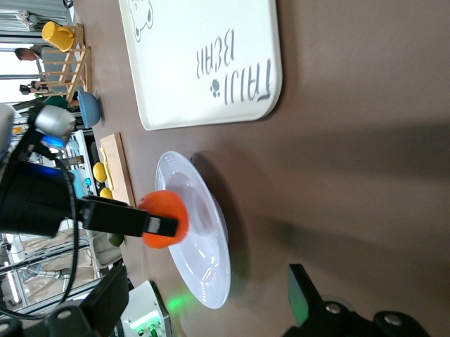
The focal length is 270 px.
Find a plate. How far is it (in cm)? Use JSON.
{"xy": [200, 256], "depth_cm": 41.1}
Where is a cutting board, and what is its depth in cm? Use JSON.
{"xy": [111, 143], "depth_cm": 84.5}
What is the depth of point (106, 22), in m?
0.650
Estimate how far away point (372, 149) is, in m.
0.166
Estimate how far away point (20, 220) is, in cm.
27.0
